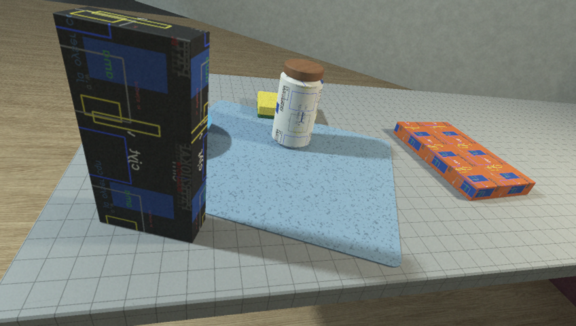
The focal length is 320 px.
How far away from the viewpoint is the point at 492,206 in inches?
18.48

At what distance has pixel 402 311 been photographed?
110.7cm

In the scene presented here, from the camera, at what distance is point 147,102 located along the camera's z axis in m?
0.245

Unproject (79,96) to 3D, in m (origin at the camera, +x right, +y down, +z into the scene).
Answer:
(-0.165, -0.052, 0.252)

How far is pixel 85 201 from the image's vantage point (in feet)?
1.147

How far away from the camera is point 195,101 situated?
248 millimetres

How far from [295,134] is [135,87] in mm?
282

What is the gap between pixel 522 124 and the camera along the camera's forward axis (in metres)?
0.791

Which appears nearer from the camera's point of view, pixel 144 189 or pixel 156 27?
pixel 156 27

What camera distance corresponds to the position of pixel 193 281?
29.0 cm

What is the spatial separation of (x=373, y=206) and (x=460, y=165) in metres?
0.190

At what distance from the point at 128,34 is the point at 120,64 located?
0.078ft

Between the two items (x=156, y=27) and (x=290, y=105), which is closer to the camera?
(x=156, y=27)

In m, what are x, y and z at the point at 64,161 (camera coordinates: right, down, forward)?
(-1.041, -0.008, 1.481)

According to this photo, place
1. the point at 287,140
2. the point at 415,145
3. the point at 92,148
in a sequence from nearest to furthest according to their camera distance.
the point at 92,148
the point at 287,140
the point at 415,145

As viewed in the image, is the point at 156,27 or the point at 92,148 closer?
the point at 156,27

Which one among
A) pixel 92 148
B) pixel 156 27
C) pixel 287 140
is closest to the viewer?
pixel 156 27

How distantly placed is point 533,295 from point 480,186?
1.169 metres

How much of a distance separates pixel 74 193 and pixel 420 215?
1.385 feet

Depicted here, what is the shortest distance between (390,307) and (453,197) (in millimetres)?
793

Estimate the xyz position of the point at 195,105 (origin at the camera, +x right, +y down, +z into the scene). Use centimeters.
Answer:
(-7.3, -4.5, 25.1)

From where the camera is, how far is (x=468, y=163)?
51.5 centimetres

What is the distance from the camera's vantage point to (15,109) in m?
1.779
